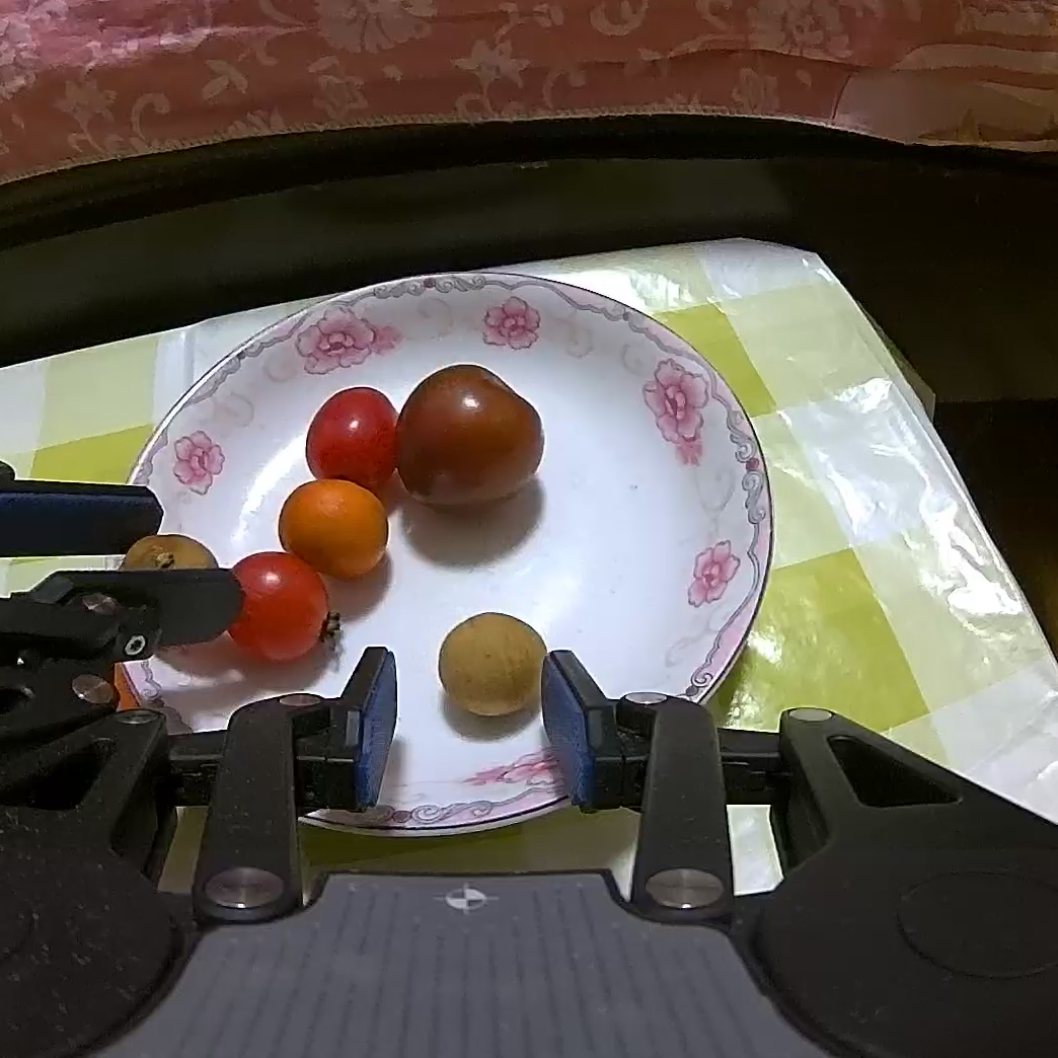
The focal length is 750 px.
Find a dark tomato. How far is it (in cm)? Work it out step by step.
Pixel: (469, 435)
Endpoints: (395, 436), (544, 436)
Apparent size = 544 − 395 = 149 px
Real size ≈ 4.1 cm
Distance from the camera = focal length × real size ÷ apparent size = 750 × 4.1 ÷ 149 = 20.6 cm
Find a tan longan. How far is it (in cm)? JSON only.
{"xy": [493, 663], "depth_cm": 15.9}
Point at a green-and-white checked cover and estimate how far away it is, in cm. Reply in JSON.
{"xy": [873, 582], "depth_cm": 19.4}
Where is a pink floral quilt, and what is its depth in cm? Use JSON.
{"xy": [467, 4], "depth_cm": 23.2}
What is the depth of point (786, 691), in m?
0.180
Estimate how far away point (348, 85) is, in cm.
25.5
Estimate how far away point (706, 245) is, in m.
0.286
